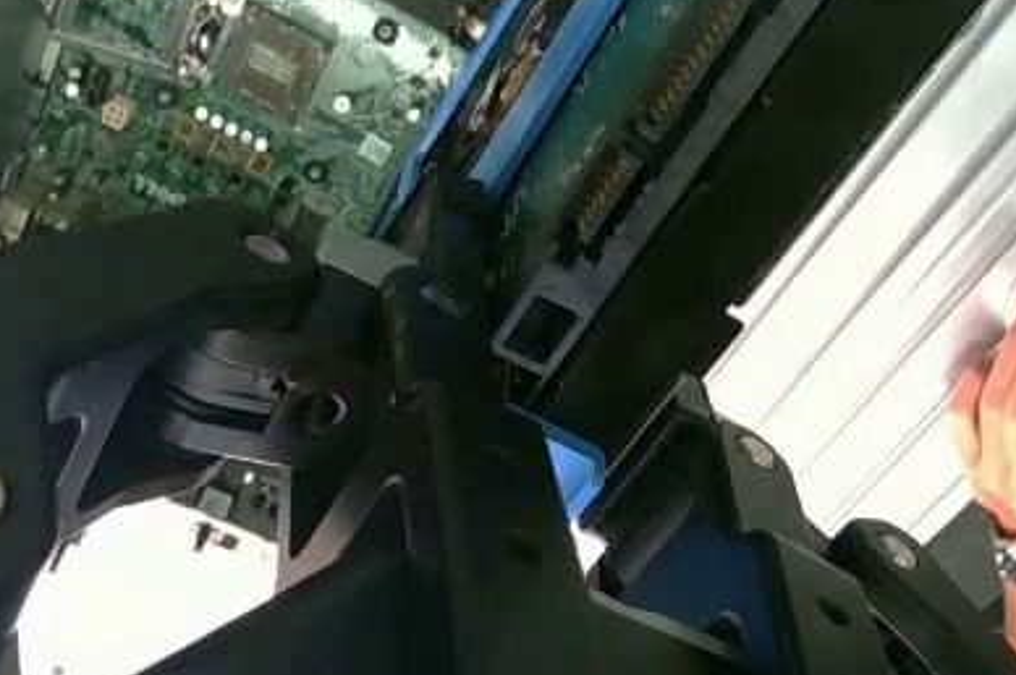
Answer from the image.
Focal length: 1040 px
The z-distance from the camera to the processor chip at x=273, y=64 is 46.0 cm.
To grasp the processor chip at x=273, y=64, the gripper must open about 4.1 cm.
